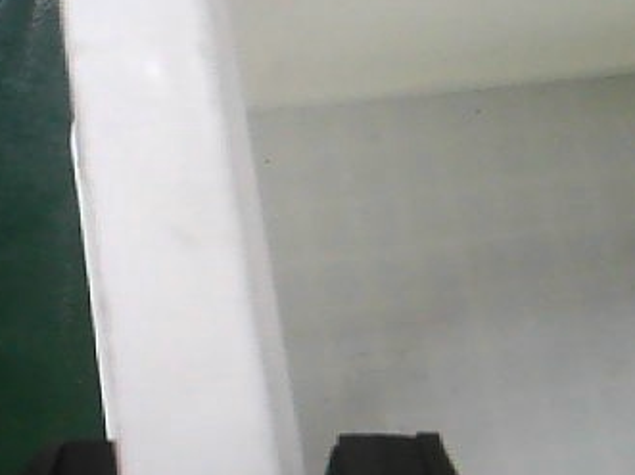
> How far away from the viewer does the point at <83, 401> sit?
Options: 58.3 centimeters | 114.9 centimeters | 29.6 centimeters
29.6 centimeters
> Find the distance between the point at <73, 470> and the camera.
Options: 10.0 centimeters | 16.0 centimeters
10.0 centimeters
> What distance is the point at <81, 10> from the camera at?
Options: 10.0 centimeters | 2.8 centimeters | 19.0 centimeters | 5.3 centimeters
10.0 centimeters
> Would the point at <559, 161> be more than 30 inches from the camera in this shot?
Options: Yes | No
No
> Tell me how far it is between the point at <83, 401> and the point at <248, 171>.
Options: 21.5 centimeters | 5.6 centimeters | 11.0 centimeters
21.5 centimeters
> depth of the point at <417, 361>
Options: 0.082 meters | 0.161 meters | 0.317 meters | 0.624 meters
0.317 meters
